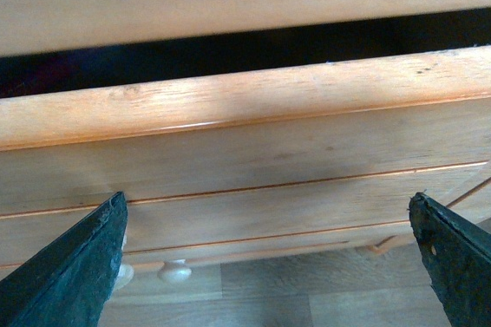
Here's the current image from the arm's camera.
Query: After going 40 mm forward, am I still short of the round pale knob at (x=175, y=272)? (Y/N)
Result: Y
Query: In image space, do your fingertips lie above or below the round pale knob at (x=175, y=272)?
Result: In the photo, the fingertips are above the round pale knob at (x=175, y=272).
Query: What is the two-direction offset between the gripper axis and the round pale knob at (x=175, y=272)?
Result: Go 51 mm left and 155 mm down.
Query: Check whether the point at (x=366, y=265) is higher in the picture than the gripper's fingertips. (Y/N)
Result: N.
